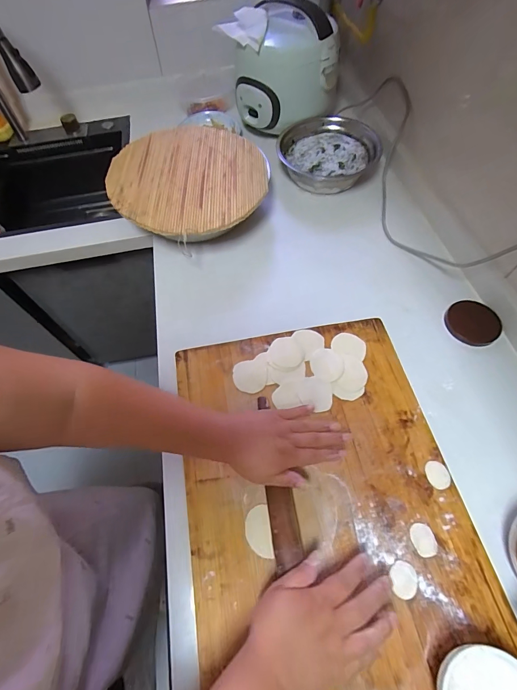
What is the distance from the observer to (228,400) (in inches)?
21.11

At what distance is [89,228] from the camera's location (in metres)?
0.716

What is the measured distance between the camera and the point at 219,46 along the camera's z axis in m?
0.815

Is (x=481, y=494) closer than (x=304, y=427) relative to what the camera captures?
No

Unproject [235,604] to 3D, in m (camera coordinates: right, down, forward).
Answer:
(-0.032, 0.294, 0.441)

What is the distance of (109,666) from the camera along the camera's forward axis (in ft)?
1.663

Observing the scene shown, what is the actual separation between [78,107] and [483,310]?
1.179 metres

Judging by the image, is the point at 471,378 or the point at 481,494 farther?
the point at 471,378

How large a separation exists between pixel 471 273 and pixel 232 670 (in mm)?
656

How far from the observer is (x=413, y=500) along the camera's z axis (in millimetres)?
492

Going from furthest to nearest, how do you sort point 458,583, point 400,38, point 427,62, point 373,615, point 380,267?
point 427,62, point 400,38, point 380,267, point 458,583, point 373,615

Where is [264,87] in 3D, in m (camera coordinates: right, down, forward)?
(0.012, -0.610, 0.722)

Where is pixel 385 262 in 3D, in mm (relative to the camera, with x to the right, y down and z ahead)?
(237, -166, 657)

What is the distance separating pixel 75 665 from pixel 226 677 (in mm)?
218

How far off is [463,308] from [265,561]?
20.03 inches

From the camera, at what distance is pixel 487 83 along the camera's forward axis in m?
0.926

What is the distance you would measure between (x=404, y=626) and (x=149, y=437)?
0.356 m

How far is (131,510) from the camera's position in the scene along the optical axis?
0.687 m

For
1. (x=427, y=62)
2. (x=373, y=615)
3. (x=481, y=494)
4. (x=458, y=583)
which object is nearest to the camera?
(x=373, y=615)

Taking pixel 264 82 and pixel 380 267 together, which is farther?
pixel 264 82

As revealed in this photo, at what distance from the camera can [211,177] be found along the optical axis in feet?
2.089

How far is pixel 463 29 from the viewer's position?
0.792 metres
